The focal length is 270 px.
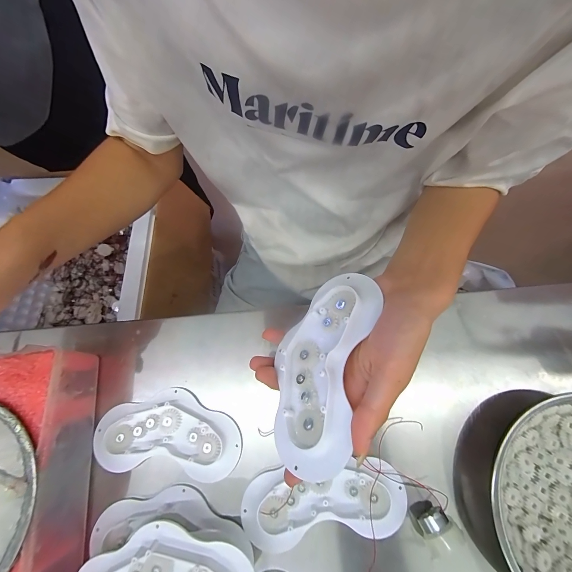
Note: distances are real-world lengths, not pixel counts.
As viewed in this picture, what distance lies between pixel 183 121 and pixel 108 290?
60.9 cm

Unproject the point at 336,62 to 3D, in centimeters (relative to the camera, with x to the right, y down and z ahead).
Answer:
(3.5, -15.4, 18.8)

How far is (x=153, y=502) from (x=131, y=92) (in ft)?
1.28

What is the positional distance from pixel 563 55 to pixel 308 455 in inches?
12.01

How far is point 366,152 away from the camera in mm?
284

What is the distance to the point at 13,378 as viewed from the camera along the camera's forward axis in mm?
251

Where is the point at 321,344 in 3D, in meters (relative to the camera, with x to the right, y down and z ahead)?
(0.029, 0.047, 0.221)

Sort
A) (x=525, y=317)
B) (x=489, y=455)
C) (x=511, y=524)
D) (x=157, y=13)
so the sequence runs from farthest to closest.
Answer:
(x=525, y=317) > (x=489, y=455) > (x=511, y=524) > (x=157, y=13)

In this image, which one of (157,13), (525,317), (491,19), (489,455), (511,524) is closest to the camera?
(491,19)

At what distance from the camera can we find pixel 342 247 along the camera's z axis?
1.344 feet

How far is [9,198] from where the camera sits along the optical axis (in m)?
0.58

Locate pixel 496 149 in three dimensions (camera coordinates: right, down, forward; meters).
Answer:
(0.186, -0.120, 0.241)

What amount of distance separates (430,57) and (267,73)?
115mm

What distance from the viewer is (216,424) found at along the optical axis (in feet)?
0.94

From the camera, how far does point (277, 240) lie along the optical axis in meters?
0.43

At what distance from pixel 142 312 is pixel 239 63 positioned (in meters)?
0.45

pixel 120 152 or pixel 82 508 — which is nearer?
pixel 82 508

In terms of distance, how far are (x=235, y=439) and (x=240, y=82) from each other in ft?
1.08

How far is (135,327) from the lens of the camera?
1.077ft

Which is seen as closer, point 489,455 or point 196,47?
point 196,47

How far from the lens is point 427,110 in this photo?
8.62 inches

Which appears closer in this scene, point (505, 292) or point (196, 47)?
point (196, 47)

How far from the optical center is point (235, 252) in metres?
1.09
